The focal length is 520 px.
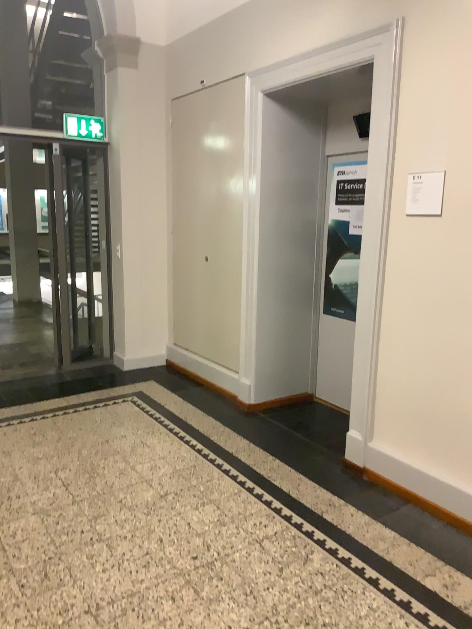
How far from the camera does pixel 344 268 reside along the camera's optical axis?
4.00 metres

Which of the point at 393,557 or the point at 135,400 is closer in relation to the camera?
the point at 393,557

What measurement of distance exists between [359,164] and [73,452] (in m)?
2.78

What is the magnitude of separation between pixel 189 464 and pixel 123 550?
0.86m

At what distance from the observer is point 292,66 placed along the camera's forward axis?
3.33 metres

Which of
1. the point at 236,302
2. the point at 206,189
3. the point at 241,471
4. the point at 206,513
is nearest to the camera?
the point at 206,513

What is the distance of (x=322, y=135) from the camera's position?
13.3 feet

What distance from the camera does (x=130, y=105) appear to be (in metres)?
4.66

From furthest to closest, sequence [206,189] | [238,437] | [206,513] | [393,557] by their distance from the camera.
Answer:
[206,189] > [238,437] > [206,513] > [393,557]

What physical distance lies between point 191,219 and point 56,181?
4.19 feet

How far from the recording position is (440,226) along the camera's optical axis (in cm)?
259

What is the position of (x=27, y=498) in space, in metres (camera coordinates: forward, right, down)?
(2.76, -1.10, 1.01)

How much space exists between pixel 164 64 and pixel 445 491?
4.22 meters

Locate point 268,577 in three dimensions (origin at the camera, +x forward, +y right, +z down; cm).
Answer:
(222, 14, 115)

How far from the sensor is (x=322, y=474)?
10.1ft

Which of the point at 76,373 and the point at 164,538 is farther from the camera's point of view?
the point at 76,373

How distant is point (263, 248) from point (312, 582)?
2.31 m

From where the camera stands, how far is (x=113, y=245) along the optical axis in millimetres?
4852

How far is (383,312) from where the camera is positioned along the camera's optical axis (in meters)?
2.93

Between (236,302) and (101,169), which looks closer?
(236,302)

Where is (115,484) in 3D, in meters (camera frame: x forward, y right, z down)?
(2.92, -0.67, 0.99)

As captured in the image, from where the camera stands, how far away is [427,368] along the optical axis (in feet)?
8.95

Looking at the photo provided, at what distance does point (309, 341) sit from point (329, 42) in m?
2.26
